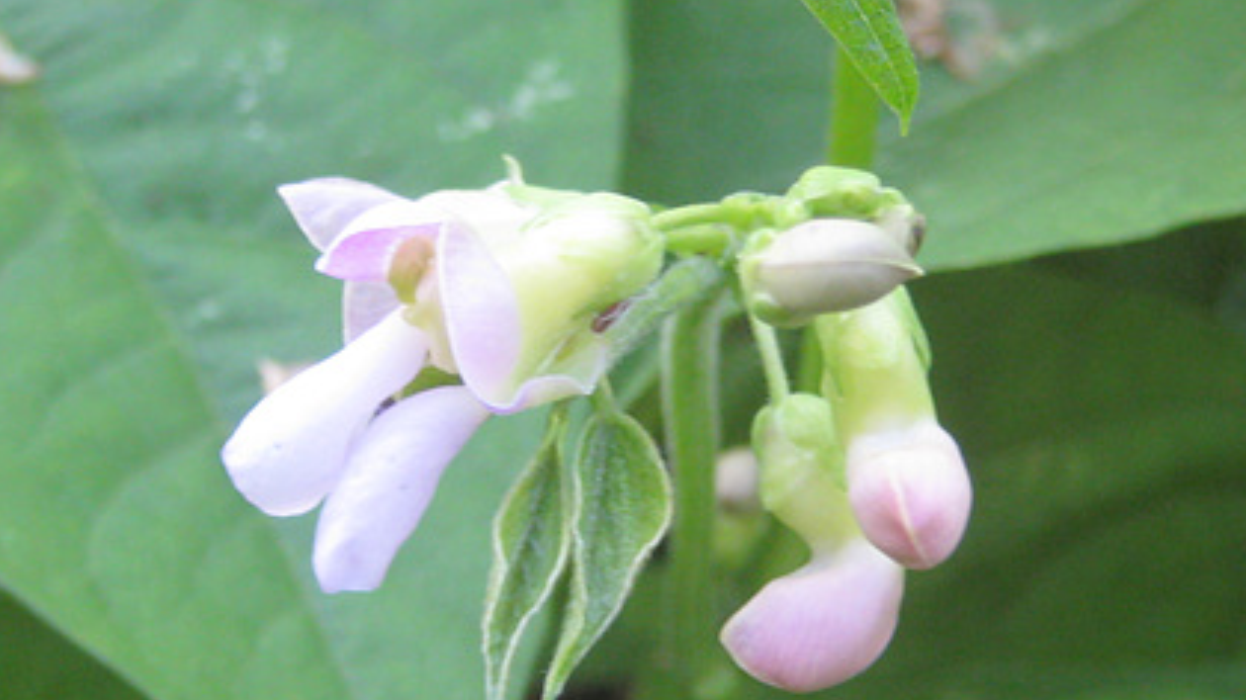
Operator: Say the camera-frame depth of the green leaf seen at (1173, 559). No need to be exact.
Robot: 29 centimetres.
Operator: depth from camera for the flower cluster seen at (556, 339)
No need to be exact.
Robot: 17 centimetres.
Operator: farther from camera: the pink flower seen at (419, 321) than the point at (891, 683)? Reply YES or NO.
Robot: NO.
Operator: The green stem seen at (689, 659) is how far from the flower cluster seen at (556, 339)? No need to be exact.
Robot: 5 centimetres.
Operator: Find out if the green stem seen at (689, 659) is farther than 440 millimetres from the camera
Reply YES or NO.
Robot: NO.
